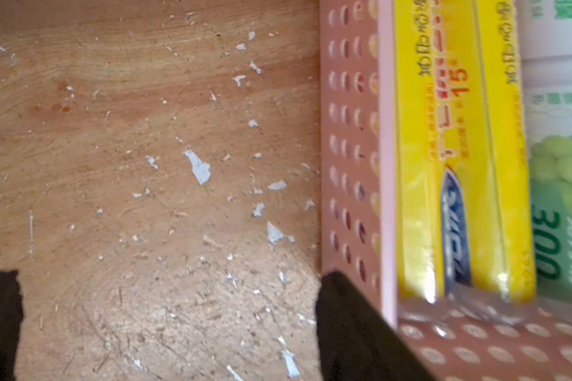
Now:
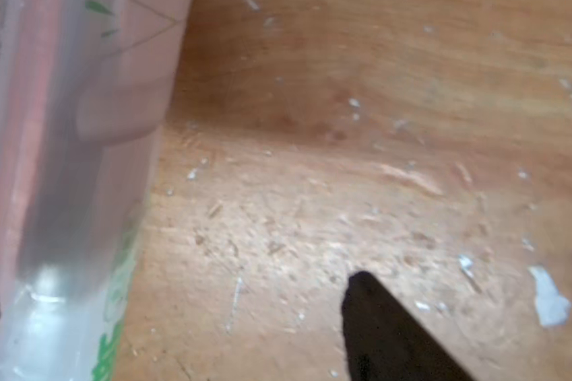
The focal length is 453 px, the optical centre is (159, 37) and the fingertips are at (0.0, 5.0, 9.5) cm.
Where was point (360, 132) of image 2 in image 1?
[76, 103]
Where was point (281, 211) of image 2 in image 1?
[45, 164]
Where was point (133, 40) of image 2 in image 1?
out of view
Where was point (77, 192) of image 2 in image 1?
out of view
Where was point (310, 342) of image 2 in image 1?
[82, 242]
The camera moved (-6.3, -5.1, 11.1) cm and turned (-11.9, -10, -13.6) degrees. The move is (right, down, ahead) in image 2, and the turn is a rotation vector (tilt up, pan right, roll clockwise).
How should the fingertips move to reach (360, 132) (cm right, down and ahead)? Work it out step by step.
In image 1: (76, 103)
Lens distortion: small
Corrected for the turn = (76, 103) rotated by (11.9, 10, 13.6) degrees = (154, -3)
Shift in x = 154 − 360 = -206 px
Pixels from centre = 154 − 159 = -5 px
Depth = (focal length × move right − pixels from centre × move ahead) ÷ shift = (453 × (-6.3) − (-5) × 11.1) ÷ (-206) = (-2853.9 − (-55.5)) ÷ (-206) = -2798.4 ÷ (-206) = 13.6 cm
Right of the camera = (x − centre x) × depth ÷ focal length = (360 − 159) × 13.6 ÷ 453 = 6.0 cm
Down from the camera = (y − centre y) × depth ÷ focal length = (132 − 37) × 13.6 ÷ 453 = 2.9 cm
Offset = (right, down, depth) − fingertips = (6.0, 2.9, 13.6) − (0.0, 5.0, 9.5) = (6.0, -2.1, 4.1) cm
Between the fingers? no
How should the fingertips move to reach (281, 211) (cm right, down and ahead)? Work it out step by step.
In image 1: (45, 164)
Lens distortion: small
Corrected for the turn = (45, 164) rotated by (11.9, 10, 13.6) degrees = (114, 46)
Shift in x = 114 − 281 = -167 px
Pixels from centre = 114 − 159 = -45 px
Depth = (focal length × move right − pixels from centre × move ahead) ÷ shift = (453 × (-6.3) − (-45) × 11.1) ÷ (-167) = (-2853.9 − (-499.5)) ÷ (-167) = -2354.4 ÷ (-167) = 14.1 cm
Right of the camera ≈ 3.8 cm
Down from the camera ≈ 5.1 cm
Offset = (right, down, depth) − fingertips = (3.8, 5.1, 14.1) − (0.0, 5.0, 9.5) = (3.8, 0.1, 4.6) cm
Between the fingers? no
